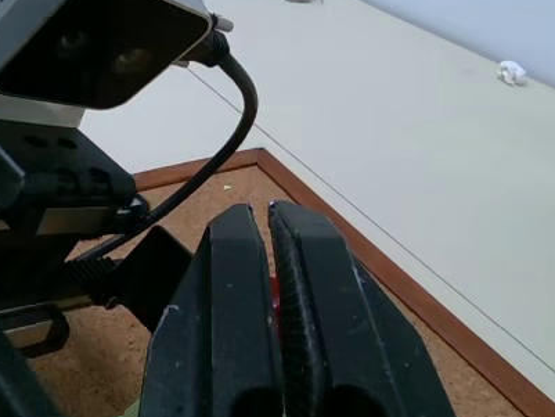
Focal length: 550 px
| the point at (158, 410) distance to camera | 5.8 cm |
| farther-by the point at (58, 287) vs the point at (364, 297) | 7.6 cm |
| the point at (425, 373) depth from viewpoint | 6.6 cm |
| measured distance the point at (158, 410) to the point at (58, 287) | 10.3 cm |
| foreground pick, the point at (528, 323) vs the point at (7, 385) | The point at (7, 385) |
